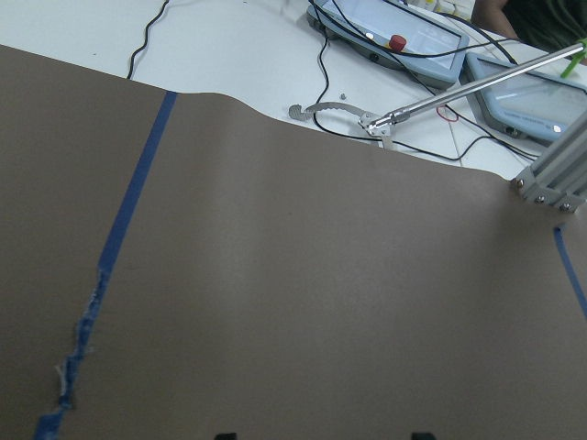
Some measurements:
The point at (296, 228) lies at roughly 34 cm from the camera.
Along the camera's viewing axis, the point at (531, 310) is 36 cm out.
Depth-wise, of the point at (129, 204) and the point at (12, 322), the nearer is the point at (12, 322).
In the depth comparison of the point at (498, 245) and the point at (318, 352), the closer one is the point at (318, 352).
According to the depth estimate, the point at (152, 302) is 27 cm from the camera.
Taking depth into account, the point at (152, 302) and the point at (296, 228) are 12 cm apart.
